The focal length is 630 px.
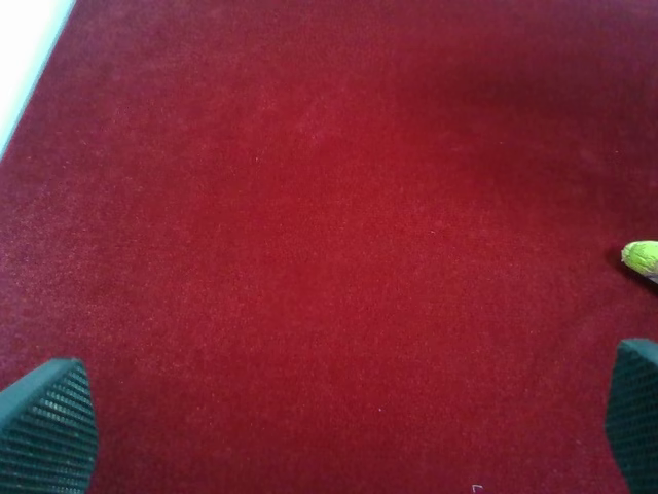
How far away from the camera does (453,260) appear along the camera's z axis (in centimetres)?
42.7

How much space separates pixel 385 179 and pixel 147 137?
181 mm

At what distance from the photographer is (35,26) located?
526 millimetres

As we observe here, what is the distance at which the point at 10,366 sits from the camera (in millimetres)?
372

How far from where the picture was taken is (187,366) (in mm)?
377

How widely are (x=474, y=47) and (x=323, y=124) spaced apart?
161 mm

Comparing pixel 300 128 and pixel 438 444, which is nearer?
pixel 438 444

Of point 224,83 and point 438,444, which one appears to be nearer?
point 438,444

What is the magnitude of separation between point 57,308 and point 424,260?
9.35 inches

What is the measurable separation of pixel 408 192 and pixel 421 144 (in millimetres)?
49

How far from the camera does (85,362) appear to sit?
1.230ft

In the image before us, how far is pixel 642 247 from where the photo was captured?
1.354 feet

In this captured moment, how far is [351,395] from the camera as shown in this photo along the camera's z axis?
1.219ft

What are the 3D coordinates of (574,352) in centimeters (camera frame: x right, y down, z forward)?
(15.1, 6.5, 39.4)

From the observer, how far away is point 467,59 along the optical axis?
538mm

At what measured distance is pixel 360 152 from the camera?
1.560 feet

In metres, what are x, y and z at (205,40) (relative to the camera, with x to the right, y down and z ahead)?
(-0.107, -0.176, 0.534)

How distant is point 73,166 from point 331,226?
19.2 cm

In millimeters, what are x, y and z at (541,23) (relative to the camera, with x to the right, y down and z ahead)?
(188, -203, 570)

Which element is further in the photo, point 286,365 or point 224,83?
point 224,83

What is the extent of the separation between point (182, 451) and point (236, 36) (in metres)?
0.35
